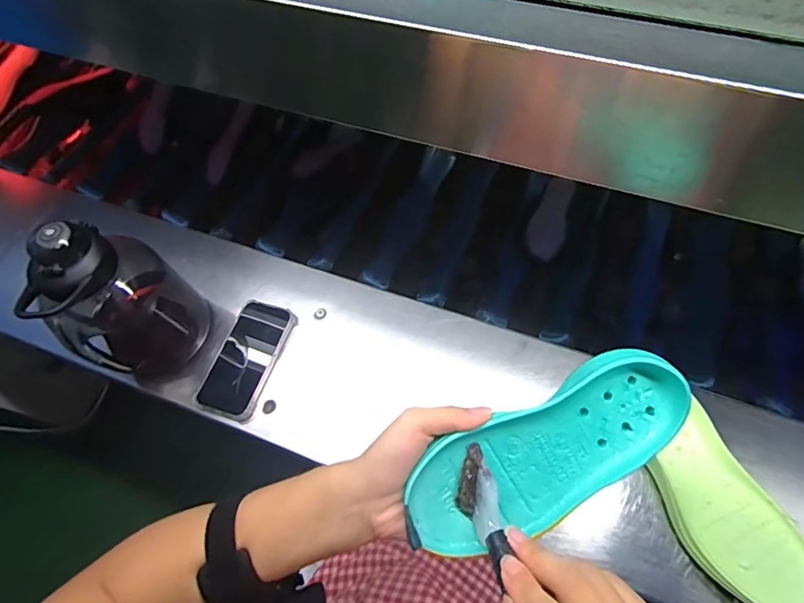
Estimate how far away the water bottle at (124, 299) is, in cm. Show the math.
Opposite edges: (26, 272), (208, 332)
Real span ~ 22.5 cm
Span in pixels = sqrt((208 - 26)**2 + (332 - 272)**2) = 192 px
Focal length ~ 460 px
Depth = focal length * real span / span in pixels = 460 * 22.5 / 192 = 53.9 cm
